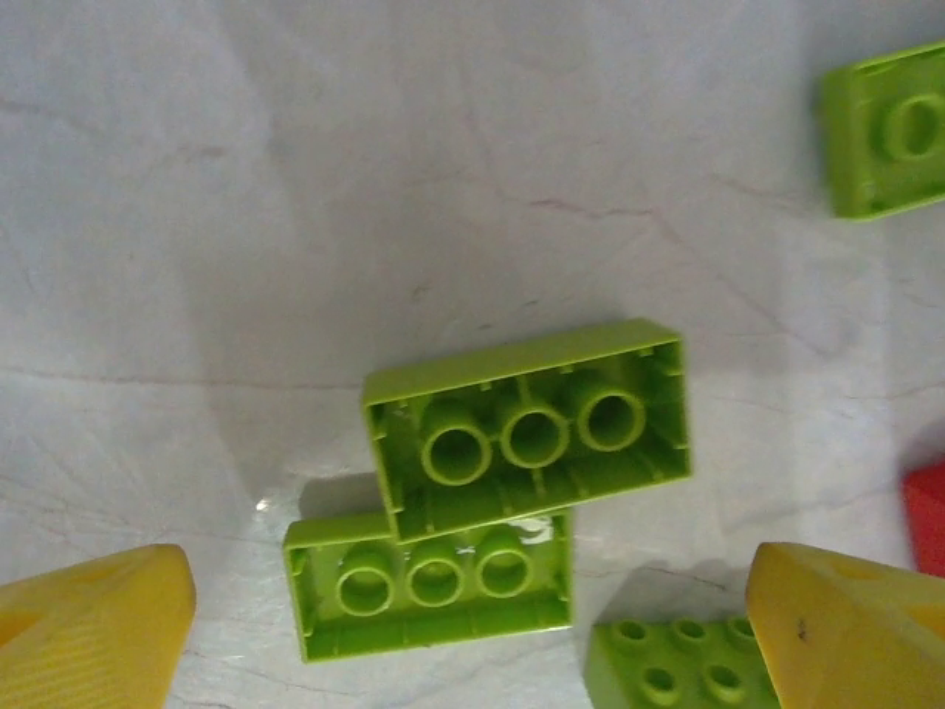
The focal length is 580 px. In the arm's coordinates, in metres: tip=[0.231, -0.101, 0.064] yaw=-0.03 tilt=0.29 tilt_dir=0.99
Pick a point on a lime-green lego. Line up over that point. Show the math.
Lime-green lego: pixel (507, 432)
Where the gripper would land: (446, 499)
Offset right in the image ≈ 0.013 m
Offset up in the image ≈ 0.014 m
Image right, in the arm's axes = (cos(yaw), sin(yaw)) = (cos(-0.03), sin(-0.03)) = (1.000, -0.030)
Image up, in the arm's axes = (-sin(yaw), cos(yaw)) = (0.030, 1.000)
Move = offset right × image right + offset up × image up = 0.013 × (1.000, -0.030) + 0.014 × (0.030, 1.000) = (0.013, 0.014) m
Goal = tip + move = (0.231, -0.101) + (0.013, 0.014) = (0.244, -0.087) m
Distance to move = √(0.013² + 0.014²) = 0.019 m
Lined up before moving (within 0.02 m)? 0.019 < 0.02, so yes
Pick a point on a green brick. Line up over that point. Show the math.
Green brick: pixel (684, 663)
Where the gripper would land: (446, 499)
Offset right in the image ≈ 0.060 m
Offset up in the image ≈ -0.050 m
Image right, in the arm's axes = (cos(yaw), sin(yaw)) = (cos(-0.03), sin(-0.03)) = (1.000, -0.030)
Image up, in the arm's axes = (-sin(yaw), cos(yaw)) = (0.030, 1.000)
Move = offset right × image right + offset up × image up = 0.060 × (1.000, -0.030) + (-0.050) × (0.030, 1.000) = (0.058, -0.052) m
Goal = tip + move = (0.231, -0.101) + (0.058, -0.052) = (0.289, -0.153) m
Distance to move = √(0.058² + (-0.052)²) = 0.078 m
Lined up before moving (within 0.02 m)? 0.078 ≥ 0.02, so no
